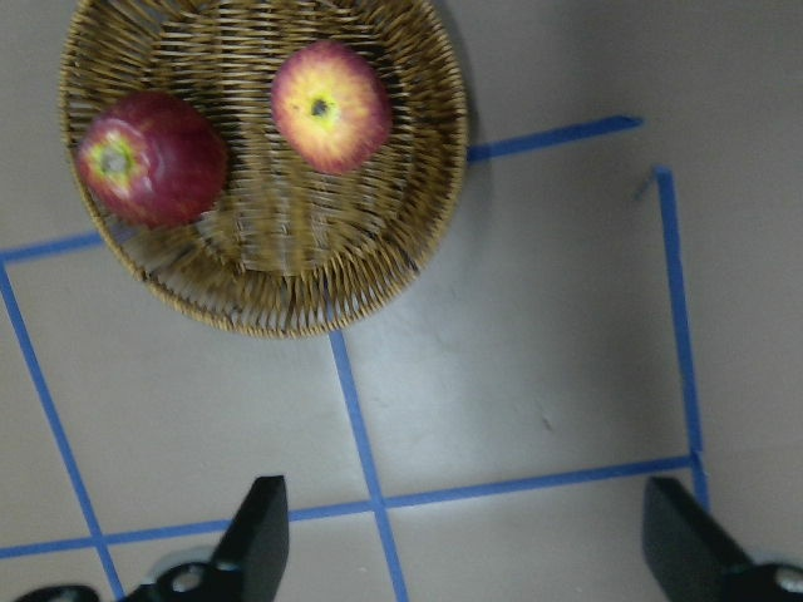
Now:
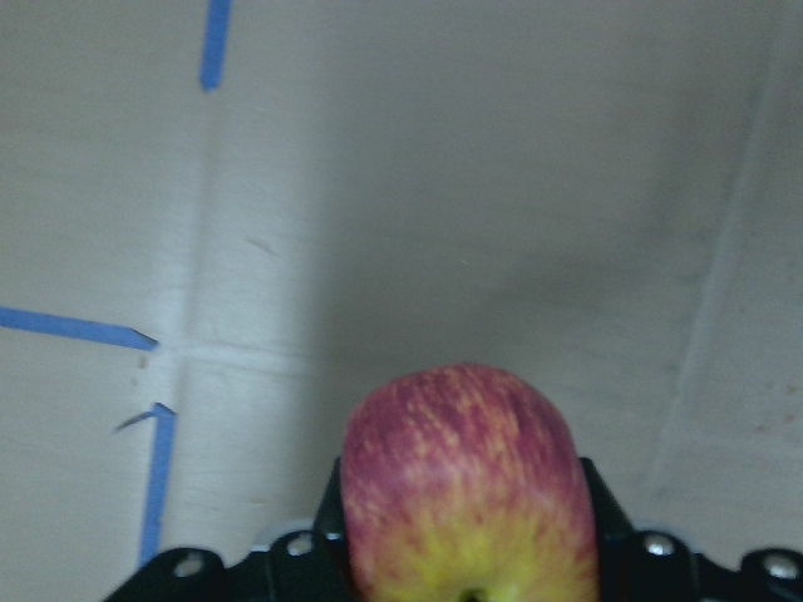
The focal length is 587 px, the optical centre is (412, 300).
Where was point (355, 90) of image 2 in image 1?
out of view
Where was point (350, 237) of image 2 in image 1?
out of view
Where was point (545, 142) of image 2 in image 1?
out of view
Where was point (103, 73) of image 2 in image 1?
out of view
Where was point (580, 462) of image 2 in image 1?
on the gripper
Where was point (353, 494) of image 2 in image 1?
moved
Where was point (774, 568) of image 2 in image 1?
on the gripper
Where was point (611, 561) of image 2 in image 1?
on the gripper
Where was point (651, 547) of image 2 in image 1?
on the gripper
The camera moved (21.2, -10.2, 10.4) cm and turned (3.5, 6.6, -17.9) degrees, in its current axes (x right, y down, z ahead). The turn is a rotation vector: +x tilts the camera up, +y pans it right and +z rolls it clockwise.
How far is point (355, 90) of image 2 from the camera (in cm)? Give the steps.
Same point in image 1: out of view, so can't triangulate
Estimated depth ≈ 25.7 cm
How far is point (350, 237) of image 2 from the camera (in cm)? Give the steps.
Same point in image 1: out of view, so can't triangulate
Estimated depth ≈ 27.0 cm
